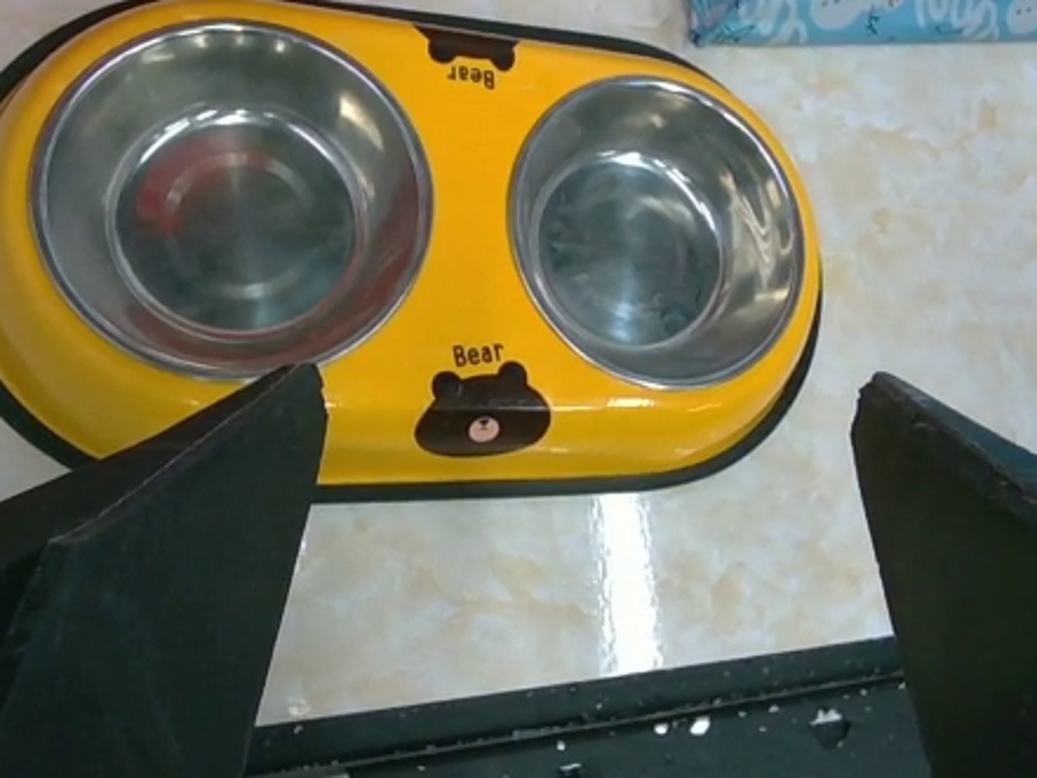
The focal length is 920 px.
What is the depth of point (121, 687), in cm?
8.7
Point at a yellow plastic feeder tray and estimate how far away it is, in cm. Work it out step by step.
Pixel: (534, 252)
Edge pixels: (346, 498), (406, 13)
Size in pixels = √((406 - 346)² + (498 - 13)²) = 489 px
Physical size ≈ 19.7 cm
Distance from the camera = focal length × physical size / size in pixels = 920 × 19.7 / 489 = 37.1 cm
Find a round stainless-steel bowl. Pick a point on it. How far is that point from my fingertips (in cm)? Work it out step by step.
Where the fingertips would meet: pixel (582, 397), depth ≈ 14.9 cm
Round stainless-steel bowl: pixel (231, 193), depth ≈ 36.5 cm
Ahead = object depth - fingertip depth = 36.5 - 14.9 = 21.6 cm
Right of the fingertips ≈ -13.8 cm
Down from the fingertips ≈ -5.3 cm
Total distance = √(ahead² + right² + down²) = √(21.6² + (-13.8)² + (-5.3)²) = 26.2 cm
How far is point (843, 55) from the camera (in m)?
0.511
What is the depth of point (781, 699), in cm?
40.5
